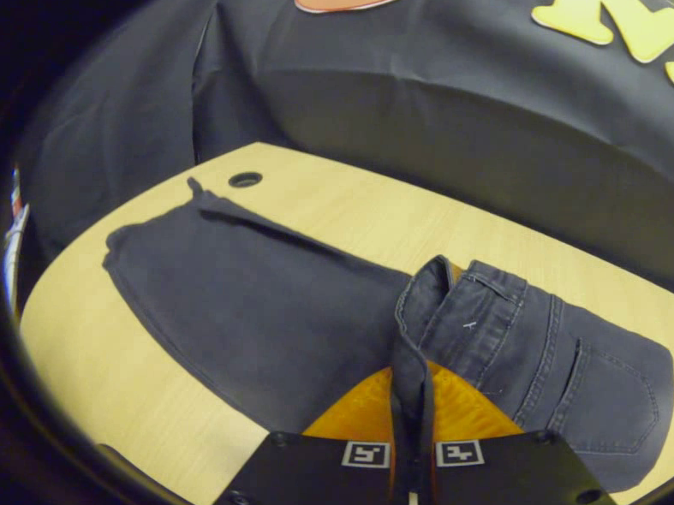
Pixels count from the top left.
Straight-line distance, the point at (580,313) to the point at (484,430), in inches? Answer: 8.1 inches
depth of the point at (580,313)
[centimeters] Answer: 17.6 centimeters
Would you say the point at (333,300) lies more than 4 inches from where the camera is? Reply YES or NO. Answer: YES
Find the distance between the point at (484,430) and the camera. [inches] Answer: 2.7 inches
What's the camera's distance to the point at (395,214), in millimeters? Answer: 338 millimeters
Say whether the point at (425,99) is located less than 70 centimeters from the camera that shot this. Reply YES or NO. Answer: YES
